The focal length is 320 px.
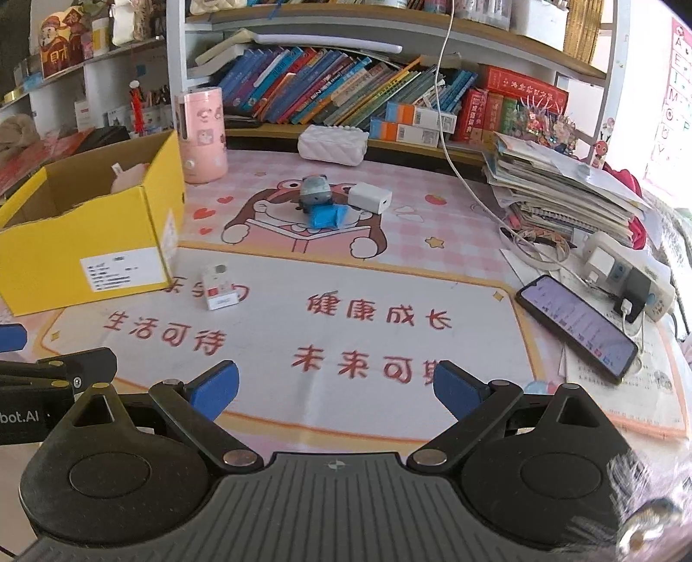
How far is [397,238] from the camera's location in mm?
401

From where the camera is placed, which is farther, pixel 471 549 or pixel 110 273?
pixel 110 273

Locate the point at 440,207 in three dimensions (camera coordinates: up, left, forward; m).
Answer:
(0.126, -0.167, 0.480)

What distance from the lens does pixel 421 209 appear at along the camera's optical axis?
0.466 meters

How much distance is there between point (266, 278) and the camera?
32.8 centimetres

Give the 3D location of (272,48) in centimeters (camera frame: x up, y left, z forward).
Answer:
(53.8, 14.0, 57.1)

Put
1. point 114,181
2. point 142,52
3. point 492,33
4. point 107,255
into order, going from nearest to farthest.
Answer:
point 107,255 < point 114,181 < point 492,33 < point 142,52

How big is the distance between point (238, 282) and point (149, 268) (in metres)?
0.095

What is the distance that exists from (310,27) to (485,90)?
423mm

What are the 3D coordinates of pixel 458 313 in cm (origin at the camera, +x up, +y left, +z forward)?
(-2.6, -12.3, 30.5)

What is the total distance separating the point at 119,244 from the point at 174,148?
0.187 metres

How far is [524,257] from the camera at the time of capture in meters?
0.379

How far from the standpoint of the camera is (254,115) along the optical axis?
662 millimetres

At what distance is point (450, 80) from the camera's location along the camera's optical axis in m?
0.566

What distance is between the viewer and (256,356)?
25.6 centimetres

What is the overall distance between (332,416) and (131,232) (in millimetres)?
237

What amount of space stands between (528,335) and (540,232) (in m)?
0.211

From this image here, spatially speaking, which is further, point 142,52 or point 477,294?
point 142,52

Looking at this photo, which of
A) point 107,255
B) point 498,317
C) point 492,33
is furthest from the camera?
point 492,33

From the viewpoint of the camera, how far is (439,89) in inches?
22.47

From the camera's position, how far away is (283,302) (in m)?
0.305

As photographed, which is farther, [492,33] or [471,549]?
[492,33]

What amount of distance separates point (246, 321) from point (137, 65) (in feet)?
3.660
